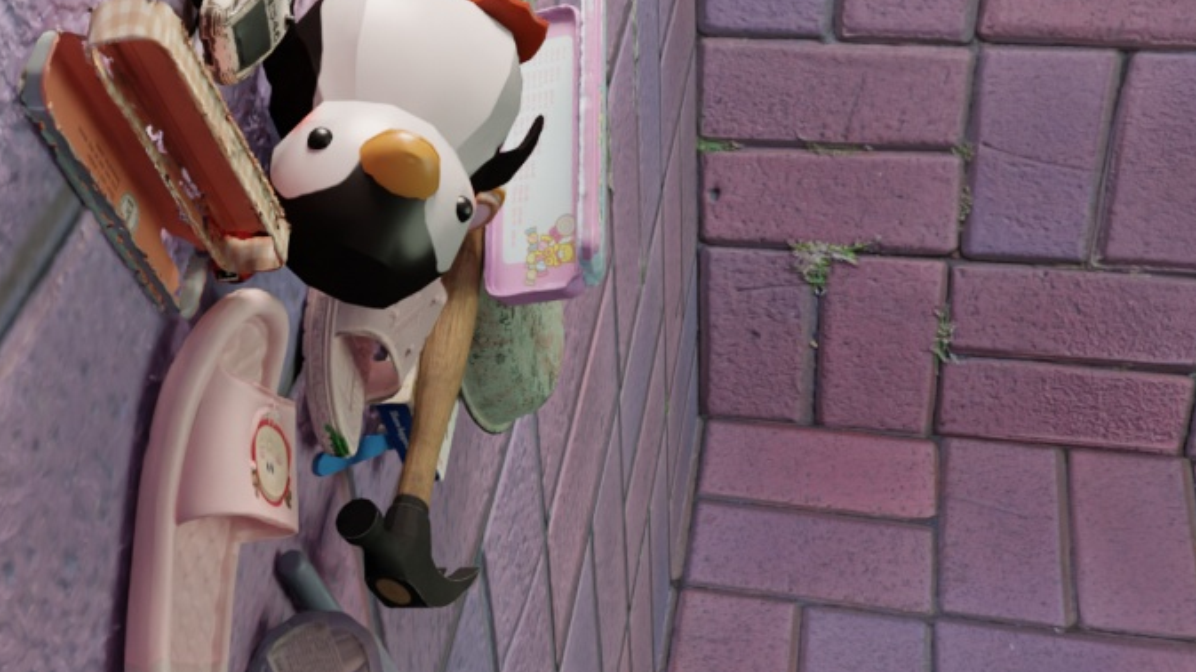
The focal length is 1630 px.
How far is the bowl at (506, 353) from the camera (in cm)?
120.3
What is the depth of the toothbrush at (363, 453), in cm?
106.0
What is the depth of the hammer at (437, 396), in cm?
106.9
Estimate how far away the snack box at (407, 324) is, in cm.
114.0
